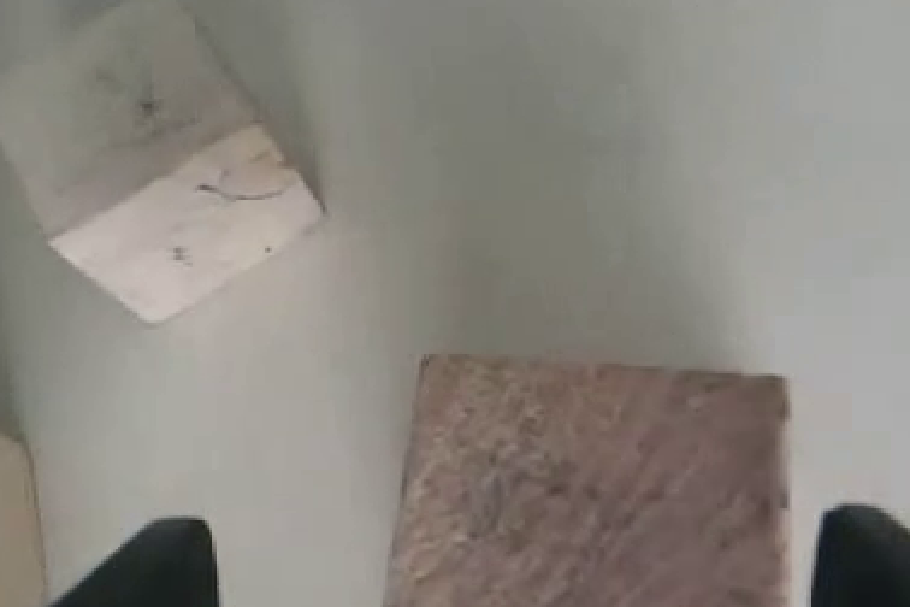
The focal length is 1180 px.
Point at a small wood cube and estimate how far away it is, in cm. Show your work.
Pixel: (160, 184)
Endpoints: (65, 44), (224, 282)
Span in pixels = sqrt((224 - 65)^2 + (282 - 44)^2) = 286 px
Real span: about 5.2 cm
Distance from the camera = focal length * real span / span in pixels = 1180 * 5.2 / 286 = 21.5 cm
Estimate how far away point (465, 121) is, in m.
0.241
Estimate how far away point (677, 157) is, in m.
0.229
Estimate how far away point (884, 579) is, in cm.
9.9
